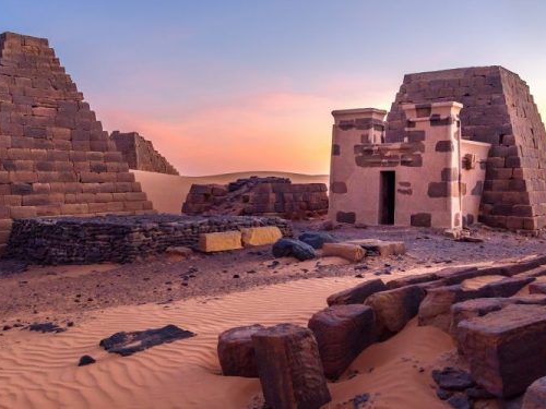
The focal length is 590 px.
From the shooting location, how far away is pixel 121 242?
12.5 metres

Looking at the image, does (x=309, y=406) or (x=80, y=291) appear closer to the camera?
(x=309, y=406)

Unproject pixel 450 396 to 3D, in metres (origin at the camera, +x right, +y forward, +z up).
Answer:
(1.19, 4.04, -1.29)

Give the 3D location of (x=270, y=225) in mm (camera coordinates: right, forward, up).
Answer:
(-80, 15285, -541)

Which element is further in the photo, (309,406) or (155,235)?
(155,235)

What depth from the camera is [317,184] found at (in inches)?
937

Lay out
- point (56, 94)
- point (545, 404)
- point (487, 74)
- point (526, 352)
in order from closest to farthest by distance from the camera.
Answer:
point (545, 404) → point (526, 352) → point (56, 94) → point (487, 74)

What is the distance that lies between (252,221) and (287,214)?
284 inches

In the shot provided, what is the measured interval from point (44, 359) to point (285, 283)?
4515mm

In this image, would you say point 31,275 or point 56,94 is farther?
point 56,94

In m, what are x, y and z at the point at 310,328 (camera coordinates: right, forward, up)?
(0.33, 5.22, -1.10)

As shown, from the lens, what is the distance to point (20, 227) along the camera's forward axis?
14.0 metres

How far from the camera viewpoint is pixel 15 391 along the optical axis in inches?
218

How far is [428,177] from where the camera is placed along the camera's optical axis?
17358 mm

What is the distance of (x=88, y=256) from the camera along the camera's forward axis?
499 inches

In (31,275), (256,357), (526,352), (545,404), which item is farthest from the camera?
(31,275)

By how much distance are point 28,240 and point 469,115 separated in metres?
15.0

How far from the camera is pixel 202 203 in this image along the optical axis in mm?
23387

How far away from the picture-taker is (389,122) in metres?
22.0

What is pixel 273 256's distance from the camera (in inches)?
505

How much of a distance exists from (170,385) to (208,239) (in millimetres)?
8085

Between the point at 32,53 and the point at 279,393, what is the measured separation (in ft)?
50.9

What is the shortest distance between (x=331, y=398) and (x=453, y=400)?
0.95 meters
